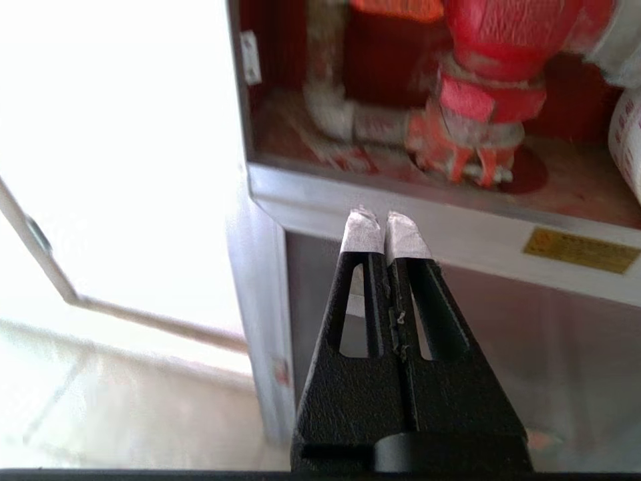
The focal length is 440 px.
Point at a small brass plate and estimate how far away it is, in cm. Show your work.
Pixel: (581, 250)
Opposite edges: (528, 240), (634, 262)
Apparent span = √((634 - 528)² + (262 - 240)²) = 108 px
True span ≈ 9.1 cm
Distance = focal length · true span / apparent span = 440 · 9.1 / 108 = 37.1 cm
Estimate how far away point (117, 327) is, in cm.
119.5
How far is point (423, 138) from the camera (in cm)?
41.4
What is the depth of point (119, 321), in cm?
117.1
